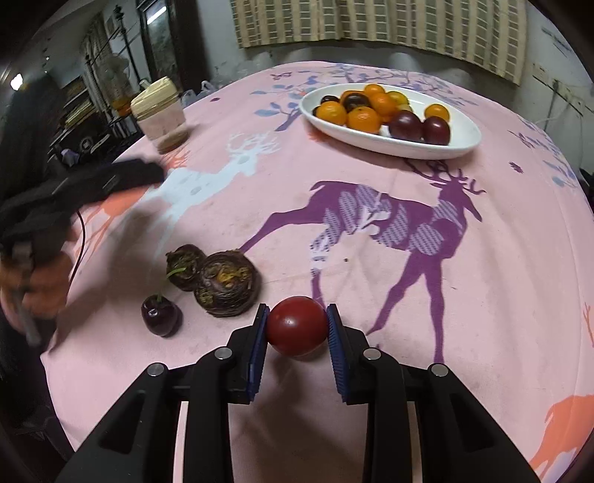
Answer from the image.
| nearer of the red tomato at (x=297, y=331) and the white oval plate at (x=463, y=147) | The red tomato |
| the dark cherry at (x=160, y=315) observed depth | 0.127 m |
| pixel (x=278, y=110) distance from lens | 0.332 m |
| the lidded plastic jar at (x=161, y=115) depth value | 0.259 m |
| which farther pixel (x=370, y=306) vs pixel (x=363, y=183) | Pixel (x=363, y=183) |
| far object pixel (x=176, y=212) vs pixel (x=267, y=340) | Pixel (x=176, y=212) |
